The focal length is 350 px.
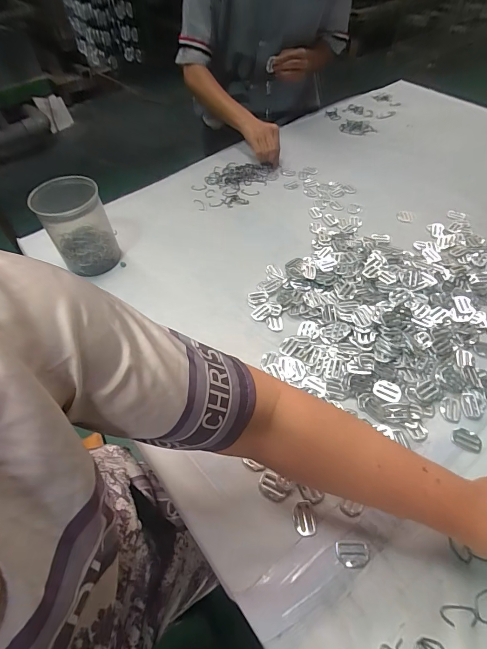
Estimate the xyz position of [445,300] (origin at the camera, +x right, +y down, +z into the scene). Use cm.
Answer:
(32.1, -3.8, 55.0)

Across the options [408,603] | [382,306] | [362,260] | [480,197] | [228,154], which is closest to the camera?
[408,603]

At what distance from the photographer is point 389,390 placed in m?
0.457

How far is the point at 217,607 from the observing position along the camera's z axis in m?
0.848

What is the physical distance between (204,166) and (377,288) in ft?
1.707

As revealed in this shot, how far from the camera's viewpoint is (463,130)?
0.847 meters

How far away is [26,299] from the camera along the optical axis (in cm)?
18.3

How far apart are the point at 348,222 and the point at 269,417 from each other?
519 mm

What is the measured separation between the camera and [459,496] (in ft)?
0.999

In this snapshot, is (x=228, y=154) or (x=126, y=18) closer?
(x=228, y=154)

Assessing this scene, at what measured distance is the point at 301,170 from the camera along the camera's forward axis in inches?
32.40

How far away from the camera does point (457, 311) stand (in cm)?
53.6

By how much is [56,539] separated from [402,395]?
0.411 meters

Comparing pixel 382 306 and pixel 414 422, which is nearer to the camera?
pixel 414 422

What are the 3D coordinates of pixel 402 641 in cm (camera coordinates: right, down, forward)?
(14.6, 29.0, 31.7)

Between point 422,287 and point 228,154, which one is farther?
point 228,154

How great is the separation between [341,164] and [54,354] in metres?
0.834

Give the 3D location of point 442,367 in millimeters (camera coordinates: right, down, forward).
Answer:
(278, 59, 483)

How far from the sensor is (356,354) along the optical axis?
19.32 inches

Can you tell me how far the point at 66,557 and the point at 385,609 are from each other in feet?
0.999

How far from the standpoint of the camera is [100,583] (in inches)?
10.42

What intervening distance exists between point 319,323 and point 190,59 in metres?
0.779

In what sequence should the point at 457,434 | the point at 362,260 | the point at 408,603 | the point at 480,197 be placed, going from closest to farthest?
the point at 408,603, the point at 457,434, the point at 362,260, the point at 480,197
